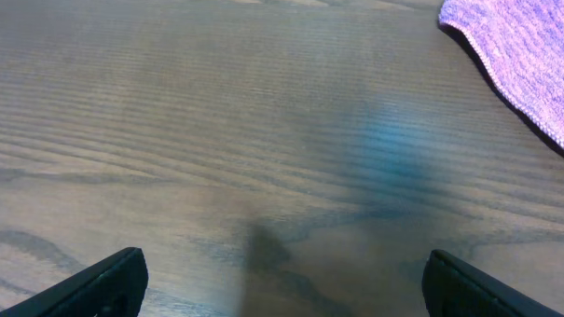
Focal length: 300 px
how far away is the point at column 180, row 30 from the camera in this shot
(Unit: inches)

11 in

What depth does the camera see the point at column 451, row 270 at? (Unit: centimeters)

8 cm

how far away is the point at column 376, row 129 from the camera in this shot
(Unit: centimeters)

21 cm

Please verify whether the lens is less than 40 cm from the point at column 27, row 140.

yes

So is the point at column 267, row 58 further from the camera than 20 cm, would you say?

yes

